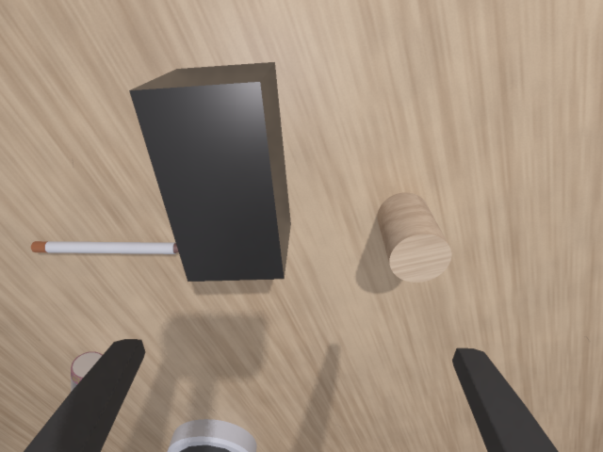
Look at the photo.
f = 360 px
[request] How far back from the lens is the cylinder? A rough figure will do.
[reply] 18cm
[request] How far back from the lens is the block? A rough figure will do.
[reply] 16cm
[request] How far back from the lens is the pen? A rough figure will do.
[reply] 24cm
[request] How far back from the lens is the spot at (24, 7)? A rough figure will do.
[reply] 18cm
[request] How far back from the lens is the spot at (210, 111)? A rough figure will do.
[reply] 14cm
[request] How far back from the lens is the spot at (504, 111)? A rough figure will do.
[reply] 19cm
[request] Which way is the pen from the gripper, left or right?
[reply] Left
